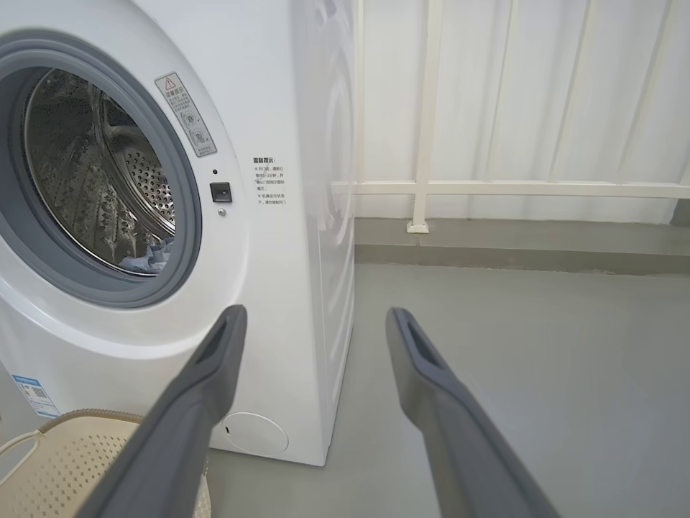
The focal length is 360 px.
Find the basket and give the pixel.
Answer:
[76,460]

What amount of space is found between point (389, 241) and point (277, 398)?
758 mm

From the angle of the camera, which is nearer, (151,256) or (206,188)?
(206,188)

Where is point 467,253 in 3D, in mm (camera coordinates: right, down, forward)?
(377, -14, 1127)

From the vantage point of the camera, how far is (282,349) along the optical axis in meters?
0.42

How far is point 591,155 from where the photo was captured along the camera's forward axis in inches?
43.46

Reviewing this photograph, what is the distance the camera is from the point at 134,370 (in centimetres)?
48.2

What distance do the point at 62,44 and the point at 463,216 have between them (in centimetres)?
120.4

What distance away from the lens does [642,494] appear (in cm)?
52.0

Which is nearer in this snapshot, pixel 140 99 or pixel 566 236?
pixel 140 99

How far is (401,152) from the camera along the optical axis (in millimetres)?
1122

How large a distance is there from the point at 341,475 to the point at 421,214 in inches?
32.63

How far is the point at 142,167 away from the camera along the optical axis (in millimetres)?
683

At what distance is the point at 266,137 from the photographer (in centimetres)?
31.1

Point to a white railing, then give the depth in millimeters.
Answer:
(528, 188), 1108 millimeters

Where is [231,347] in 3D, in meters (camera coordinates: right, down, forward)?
(-0.027, 0.022, 0.082)

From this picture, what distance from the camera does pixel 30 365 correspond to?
1.697ft

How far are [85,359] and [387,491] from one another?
0.50 meters

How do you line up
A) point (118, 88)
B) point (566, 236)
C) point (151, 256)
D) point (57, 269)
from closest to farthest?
point (118, 88) < point (57, 269) < point (151, 256) < point (566, 236)
